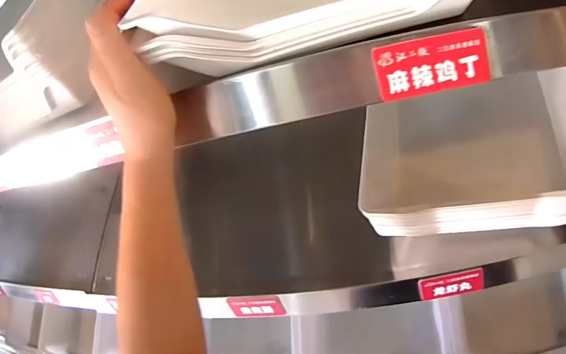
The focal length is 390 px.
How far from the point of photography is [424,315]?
77.4cm

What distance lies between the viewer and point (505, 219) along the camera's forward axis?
1.297ft

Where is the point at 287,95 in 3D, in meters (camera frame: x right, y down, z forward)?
(0.038, -0.917, 4.294)

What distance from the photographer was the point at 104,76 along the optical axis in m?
0.236

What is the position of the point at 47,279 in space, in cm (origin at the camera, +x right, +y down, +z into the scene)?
(-100.6, 44.9, 137.7)

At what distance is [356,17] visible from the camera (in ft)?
0.776

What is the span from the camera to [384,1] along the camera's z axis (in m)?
0.225

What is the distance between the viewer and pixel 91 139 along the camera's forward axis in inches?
13.48

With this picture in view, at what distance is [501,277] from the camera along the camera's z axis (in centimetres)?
64.1

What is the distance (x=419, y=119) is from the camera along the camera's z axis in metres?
0.466

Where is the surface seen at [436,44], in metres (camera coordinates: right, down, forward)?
(0.100, -0.087, 0.230)

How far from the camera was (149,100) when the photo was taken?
0.246 m
